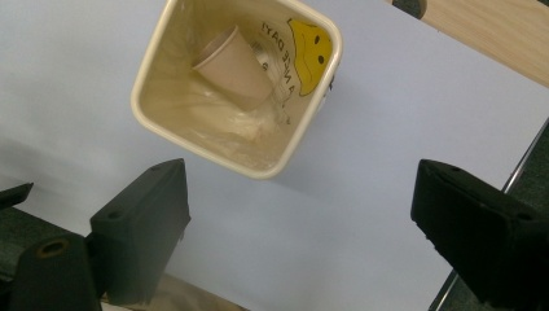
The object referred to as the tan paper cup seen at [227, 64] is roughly 10.3 cm long.
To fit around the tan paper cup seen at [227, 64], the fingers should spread 5.7 cm.
